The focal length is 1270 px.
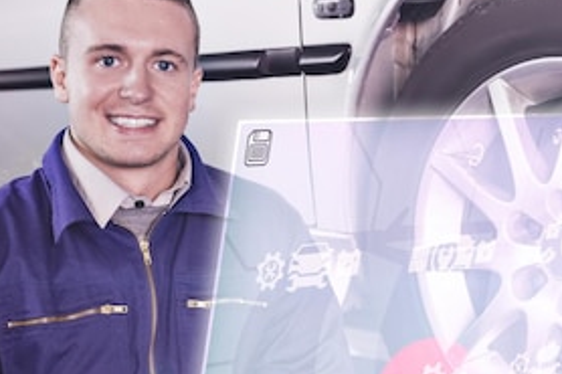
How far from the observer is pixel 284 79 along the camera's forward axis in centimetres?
184

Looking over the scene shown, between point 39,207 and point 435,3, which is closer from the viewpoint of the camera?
point 39,207

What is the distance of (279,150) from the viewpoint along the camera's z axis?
1852 millimetres

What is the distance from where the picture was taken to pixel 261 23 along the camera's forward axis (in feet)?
6.05

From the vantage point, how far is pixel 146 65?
138cm

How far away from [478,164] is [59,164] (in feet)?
1.75

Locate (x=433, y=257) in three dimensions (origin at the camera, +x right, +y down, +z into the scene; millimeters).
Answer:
(196, 91, 1623)

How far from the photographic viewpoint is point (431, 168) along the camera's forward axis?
5.32ft

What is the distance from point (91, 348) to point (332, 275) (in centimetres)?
48

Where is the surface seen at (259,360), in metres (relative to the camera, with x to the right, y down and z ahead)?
(-0.02, 0.20, 1.46)

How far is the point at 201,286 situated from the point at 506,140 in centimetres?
42

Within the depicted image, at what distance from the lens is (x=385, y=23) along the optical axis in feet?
5.57

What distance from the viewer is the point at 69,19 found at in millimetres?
1416

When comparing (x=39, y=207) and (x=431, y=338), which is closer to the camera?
(x=39, y=207)

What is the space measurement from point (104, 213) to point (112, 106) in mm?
115

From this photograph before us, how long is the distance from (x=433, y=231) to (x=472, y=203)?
6 centimetres

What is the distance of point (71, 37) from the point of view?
1.42 m

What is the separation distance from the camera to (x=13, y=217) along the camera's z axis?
4.42 ft

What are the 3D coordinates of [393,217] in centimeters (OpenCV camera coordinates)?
(15, 4, 167)

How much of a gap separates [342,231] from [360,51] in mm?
248

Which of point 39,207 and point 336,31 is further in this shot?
point 336,31
